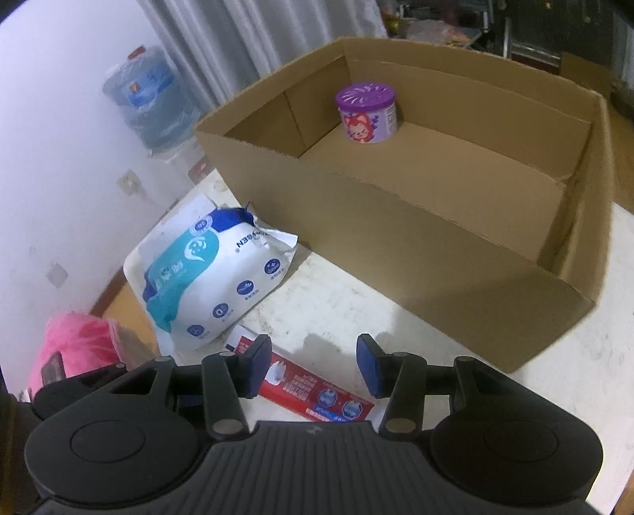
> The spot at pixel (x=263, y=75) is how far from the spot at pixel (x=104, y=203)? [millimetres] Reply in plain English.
As the crow flies, the spot at pixel (x=104, y=203) to the spot at pixel (x=263, y=75) is 860 mm.
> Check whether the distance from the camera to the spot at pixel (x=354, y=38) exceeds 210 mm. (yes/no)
Yes.
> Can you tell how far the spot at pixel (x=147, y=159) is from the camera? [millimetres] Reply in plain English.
From where the picture was taken, the spot at pixel (x=147, y=159) is about 1025 mm away.
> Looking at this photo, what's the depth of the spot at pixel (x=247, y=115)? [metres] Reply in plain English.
Measured from the camera, the spot at pixel (x=247, y=115) is 0.255 m away.
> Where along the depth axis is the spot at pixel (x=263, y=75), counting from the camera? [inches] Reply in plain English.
The spot at pixel (x=263, y=75) sits 23.8 in from the camera.
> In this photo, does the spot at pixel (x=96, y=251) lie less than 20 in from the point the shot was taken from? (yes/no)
No.
